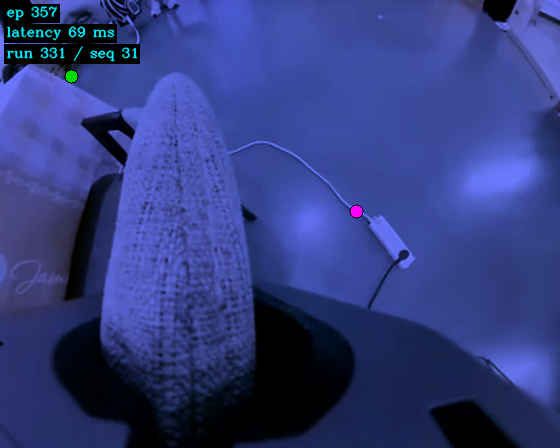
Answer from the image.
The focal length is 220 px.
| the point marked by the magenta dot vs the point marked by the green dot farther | The point marked by the green dot |
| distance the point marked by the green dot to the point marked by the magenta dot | 110.8 in |
